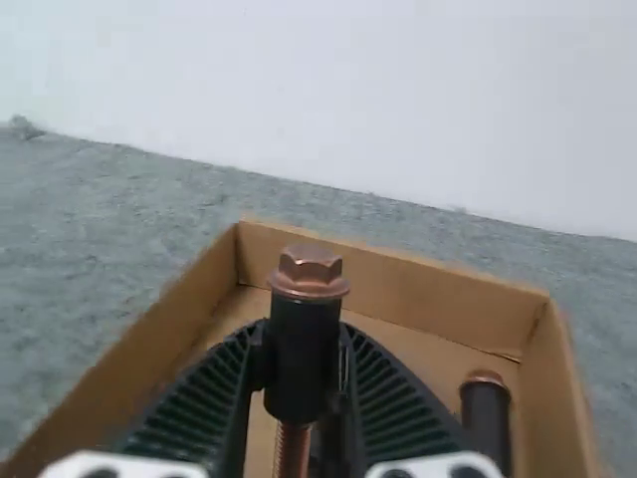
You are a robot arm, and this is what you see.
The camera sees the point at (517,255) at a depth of 0.307 m.
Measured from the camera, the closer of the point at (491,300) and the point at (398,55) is the point at (491,300).
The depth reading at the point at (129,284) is 0.247 m.
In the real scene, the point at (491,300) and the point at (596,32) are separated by 0.196 m, point to point.
